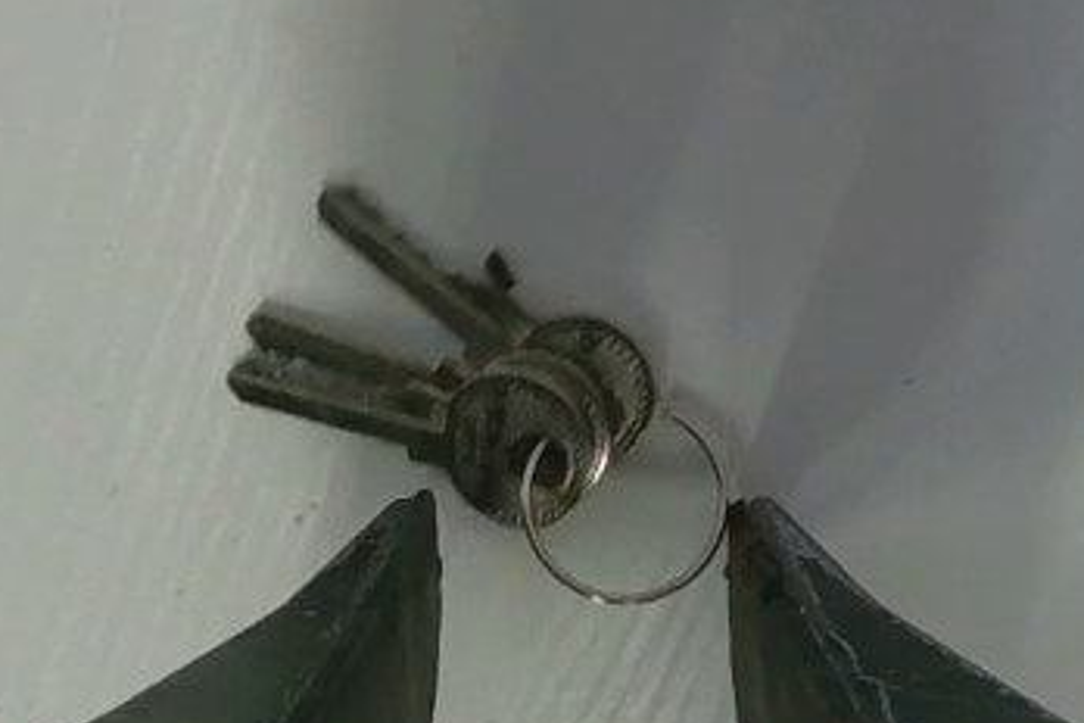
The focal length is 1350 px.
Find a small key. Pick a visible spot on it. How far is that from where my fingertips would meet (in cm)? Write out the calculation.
Where the fingertips would meet: at (580, 524), depth: about 15.0 cm
Small key: at (468, 303), depth: about 14.9 cm
Ahead = object depth - fingertip depth = 14.9 - 15.0 = -0.1 cm
Right of the fingertips: about -1.2 cm
Down from the fingertips: about -2.4 cm
Distance = sqrt(ahead^2 + right^2 + down^2) = sqrt((-0.1)^2 + (-1.2)^2 + (-2.4)^2) = 2.7 cm
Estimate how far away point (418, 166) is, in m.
0.146
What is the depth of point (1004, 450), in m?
0.146
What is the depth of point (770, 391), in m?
0.148
